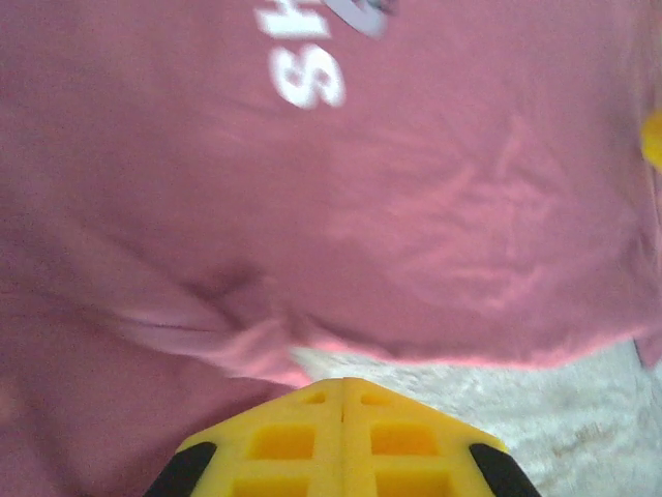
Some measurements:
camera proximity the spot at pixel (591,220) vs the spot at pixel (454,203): the spot at pixel (454,203)
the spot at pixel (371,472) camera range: 57 mm
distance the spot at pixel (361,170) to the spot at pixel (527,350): 159 mm
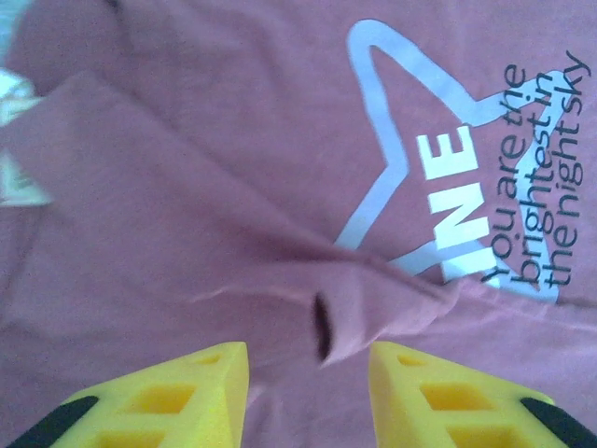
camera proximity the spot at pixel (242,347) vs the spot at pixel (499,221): the spot at pixel (242,347)
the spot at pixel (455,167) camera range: 192 mm
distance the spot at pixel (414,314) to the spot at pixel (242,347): 117 mm
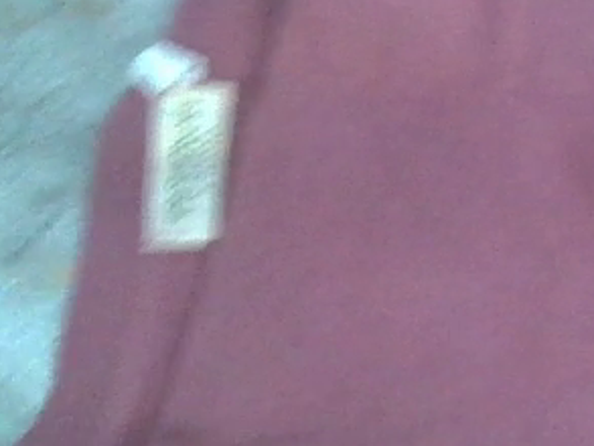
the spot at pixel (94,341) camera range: 208 mm
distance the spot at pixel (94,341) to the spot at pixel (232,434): 41 mm
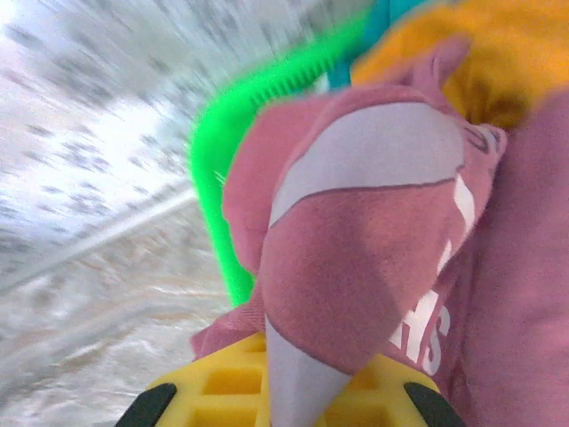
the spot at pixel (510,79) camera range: 205 mm
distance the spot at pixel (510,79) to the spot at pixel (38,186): 404 mm
